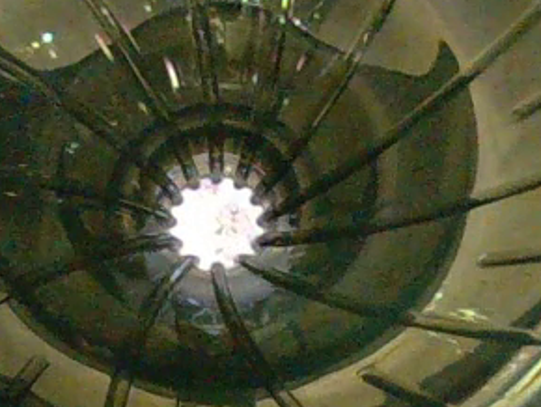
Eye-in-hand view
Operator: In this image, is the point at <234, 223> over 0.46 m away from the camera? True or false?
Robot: false
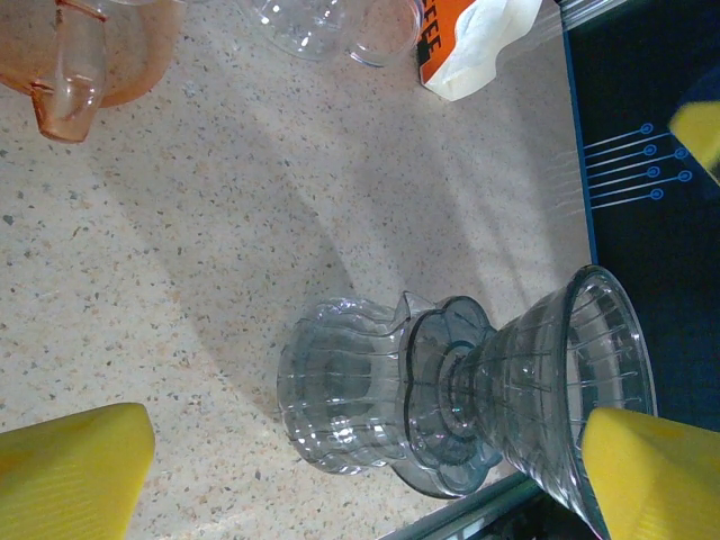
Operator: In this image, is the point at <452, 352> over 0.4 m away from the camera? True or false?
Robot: false
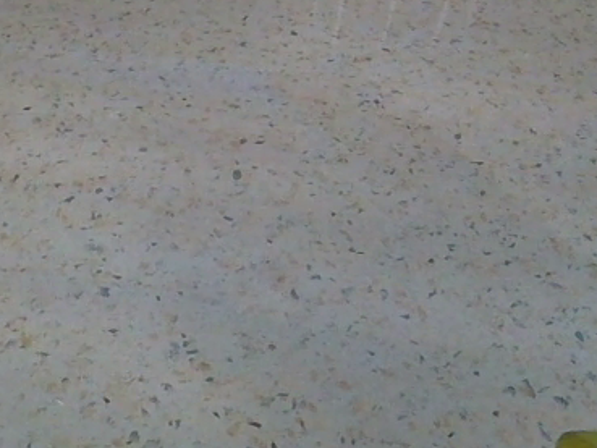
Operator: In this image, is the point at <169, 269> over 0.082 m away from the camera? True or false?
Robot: true
